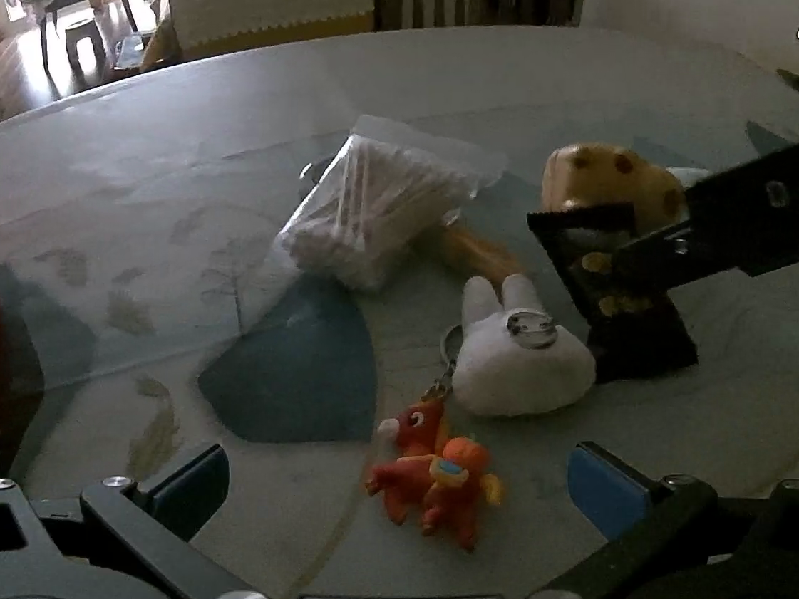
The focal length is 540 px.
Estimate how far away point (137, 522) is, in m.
0.08
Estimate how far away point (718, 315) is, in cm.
23.1
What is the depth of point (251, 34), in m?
1.55
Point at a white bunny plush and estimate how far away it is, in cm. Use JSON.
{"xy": [517, 364], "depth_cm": 17.9}
